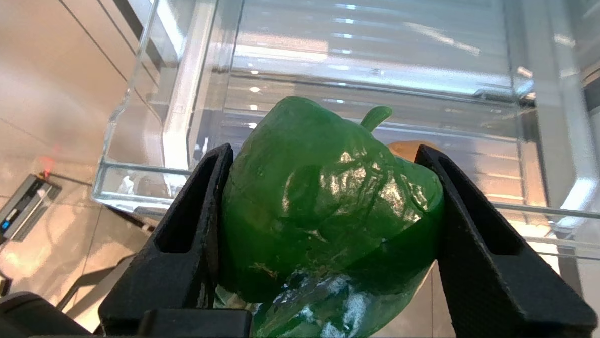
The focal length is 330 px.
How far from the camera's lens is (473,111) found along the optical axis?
0.429m

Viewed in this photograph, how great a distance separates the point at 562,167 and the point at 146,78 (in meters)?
0.446

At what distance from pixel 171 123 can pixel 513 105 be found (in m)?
0.427

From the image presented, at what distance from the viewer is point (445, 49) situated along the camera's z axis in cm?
44.8

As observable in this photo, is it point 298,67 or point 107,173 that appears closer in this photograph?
point 107,173

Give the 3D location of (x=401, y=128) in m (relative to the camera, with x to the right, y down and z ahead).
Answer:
(0.131, -0.052, 0.420)

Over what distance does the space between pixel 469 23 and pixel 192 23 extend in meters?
0.372

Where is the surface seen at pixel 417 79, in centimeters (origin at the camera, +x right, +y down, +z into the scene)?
(15.9, -12.2, 44.0)

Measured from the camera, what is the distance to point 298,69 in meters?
0.442

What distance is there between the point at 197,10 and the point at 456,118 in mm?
352

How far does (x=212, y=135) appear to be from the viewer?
15.25 inches

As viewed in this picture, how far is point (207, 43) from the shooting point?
38.0cm

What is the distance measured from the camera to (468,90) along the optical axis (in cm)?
43.6

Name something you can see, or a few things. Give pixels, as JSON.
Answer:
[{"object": "small brown bun", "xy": [409, 146]}, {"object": "pepper", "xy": [322, 209]}]

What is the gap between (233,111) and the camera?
41.9cm

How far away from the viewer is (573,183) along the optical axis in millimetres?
333
